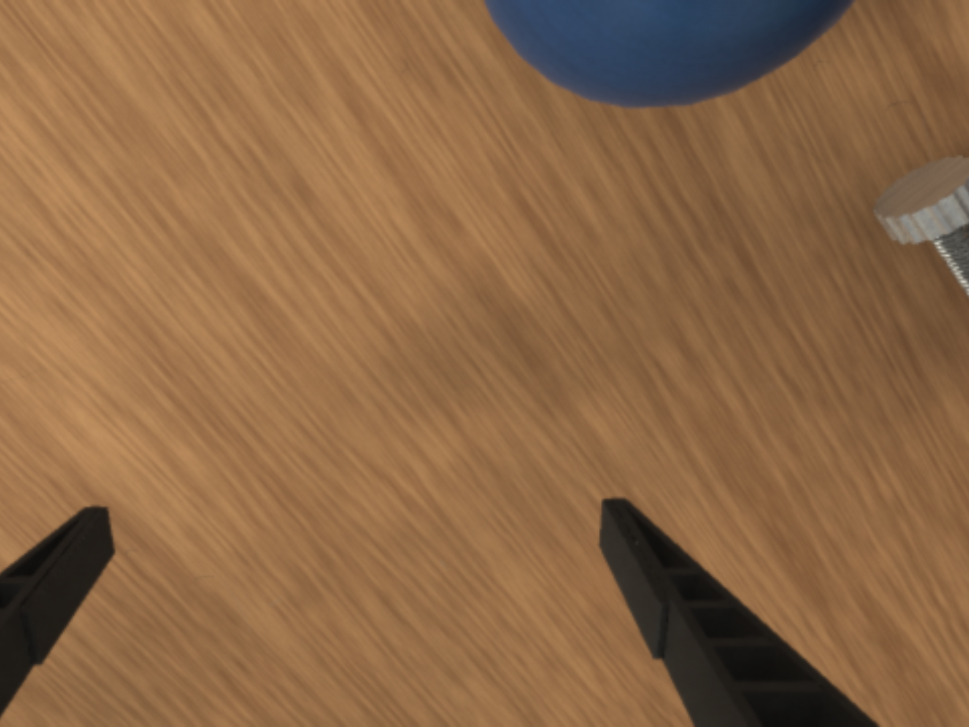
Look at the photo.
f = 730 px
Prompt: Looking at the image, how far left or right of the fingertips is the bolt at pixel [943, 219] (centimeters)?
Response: 12 cm right.

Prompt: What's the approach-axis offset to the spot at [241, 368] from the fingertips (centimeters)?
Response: 4 cm.

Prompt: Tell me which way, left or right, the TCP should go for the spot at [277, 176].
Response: Left.

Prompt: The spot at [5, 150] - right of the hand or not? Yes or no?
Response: No.

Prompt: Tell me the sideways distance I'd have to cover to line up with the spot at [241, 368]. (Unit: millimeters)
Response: 29 mm left.

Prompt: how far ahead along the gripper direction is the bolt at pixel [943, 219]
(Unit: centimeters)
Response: 3 cm.

